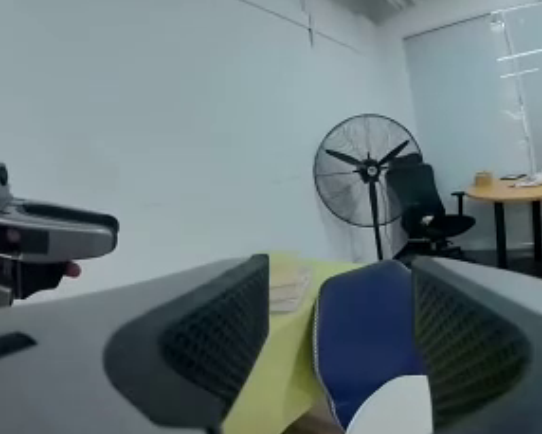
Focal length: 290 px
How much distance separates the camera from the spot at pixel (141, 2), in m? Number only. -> 1.071
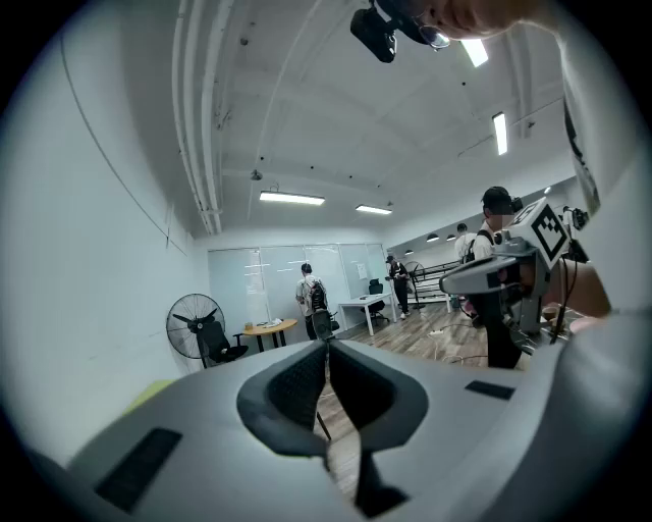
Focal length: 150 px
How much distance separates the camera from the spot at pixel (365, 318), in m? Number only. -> 4.278
